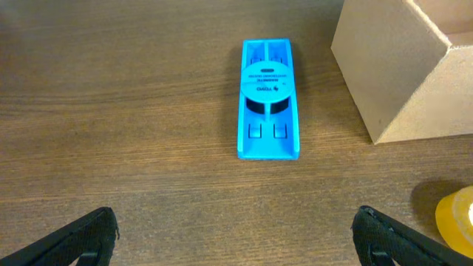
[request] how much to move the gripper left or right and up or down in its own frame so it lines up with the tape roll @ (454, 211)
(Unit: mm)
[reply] right 148; down 47
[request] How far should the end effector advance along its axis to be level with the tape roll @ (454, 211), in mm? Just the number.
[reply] 52
